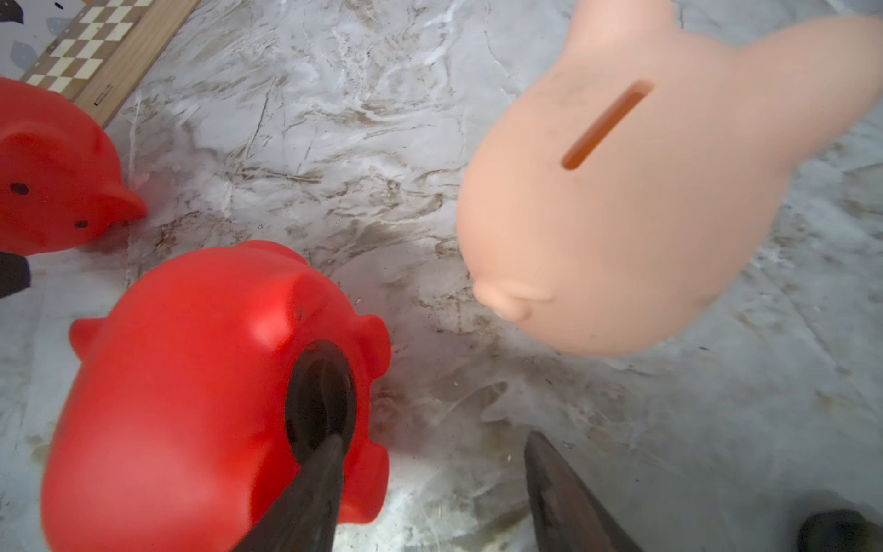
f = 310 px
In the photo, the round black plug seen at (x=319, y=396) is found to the left of the gripper.
